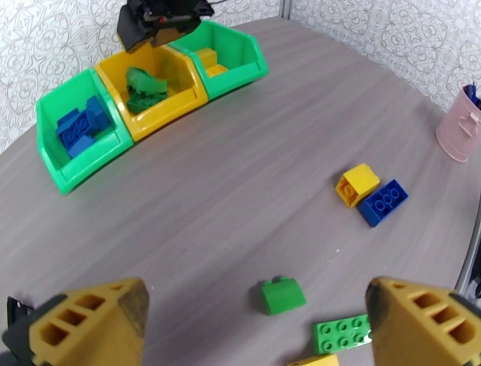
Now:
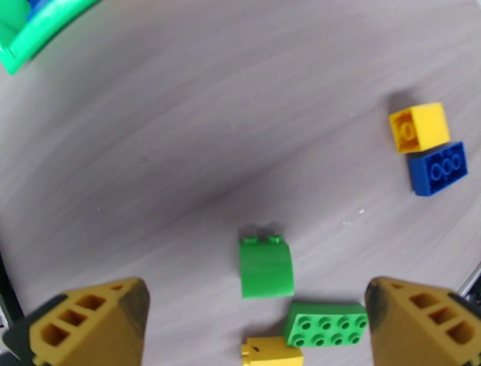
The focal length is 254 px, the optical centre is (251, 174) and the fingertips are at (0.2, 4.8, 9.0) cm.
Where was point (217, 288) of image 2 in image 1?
[253, 327]
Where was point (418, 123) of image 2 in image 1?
[351, 181]
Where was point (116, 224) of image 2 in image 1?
[169, 296]
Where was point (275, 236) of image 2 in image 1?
[284, 276]
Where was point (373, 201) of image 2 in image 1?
[343, 242]
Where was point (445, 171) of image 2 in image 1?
[387, 202]
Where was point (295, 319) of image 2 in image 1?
[317, 329]
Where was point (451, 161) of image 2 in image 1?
[390, 194]
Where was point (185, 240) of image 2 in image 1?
[222, 297]
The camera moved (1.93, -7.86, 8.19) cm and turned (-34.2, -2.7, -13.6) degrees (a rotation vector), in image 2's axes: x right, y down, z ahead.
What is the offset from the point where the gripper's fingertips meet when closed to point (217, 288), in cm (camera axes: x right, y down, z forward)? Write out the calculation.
Same point in image 1: (253, 327)
Lens distortion: too large to triangulate
Depth ≈ 16.6 cm
Right of the camera ≈ -2.4 cm
Down from the camera ≈ 8.1 cm
Offset = (right, down, depth) − fingertips = (-2.4, 8.1, 16.6) − (0.2, 4.8, 9.0) = (-2.6, 3.3, 7.6) cm
Between the fingers? no
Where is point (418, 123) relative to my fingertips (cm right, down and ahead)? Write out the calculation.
Same point in image 1: (351, 181)
Lens distortion: too large to triangulate
Depth ≈ 14.6 cm
Right of the camera ≈ 11.9 cm
Down from the camera ≈ -3.6 cm
Offset = (right, down, depth) − fingertips = (11.9, -3.6, 14.6) − (0.2, 4.8, 9.0) = (11.7, -8.4, 5.6) cm
Between the fingers? no
